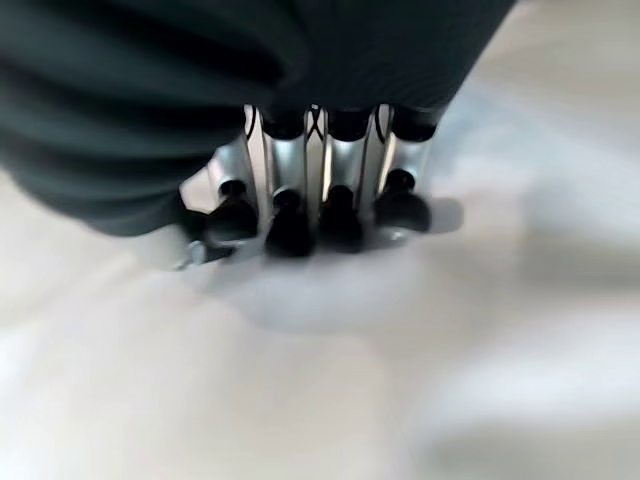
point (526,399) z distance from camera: 0.124 m
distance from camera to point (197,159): 0.075 m
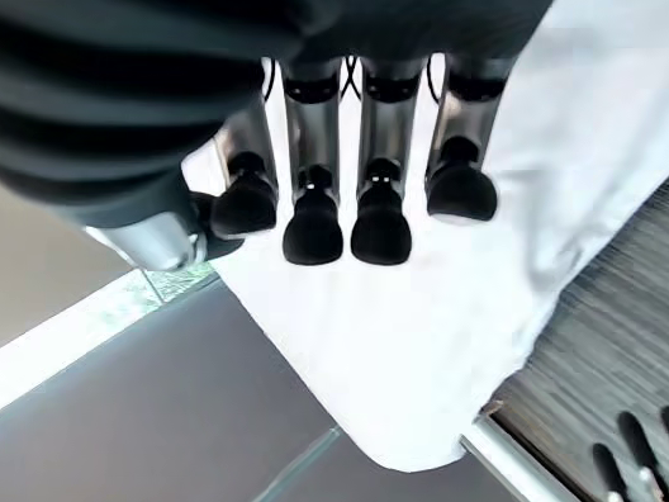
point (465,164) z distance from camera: 0.129 m
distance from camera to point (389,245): 0.128 m
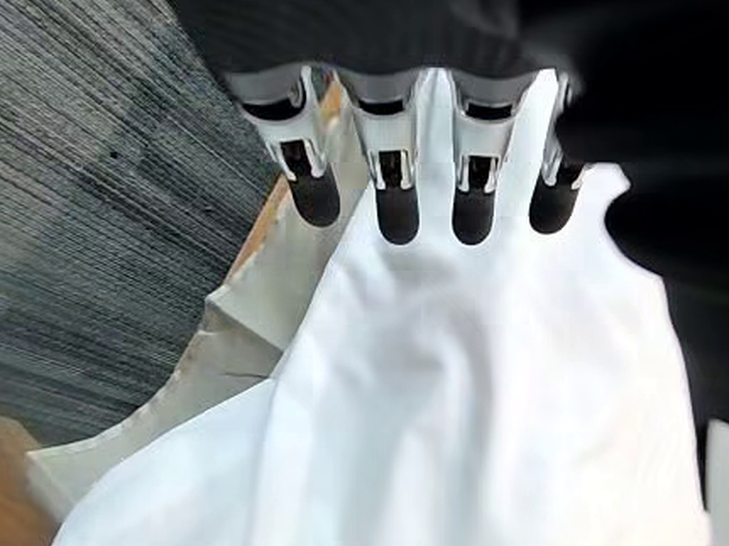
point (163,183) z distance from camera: 0.650 m
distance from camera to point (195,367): 0.406 m
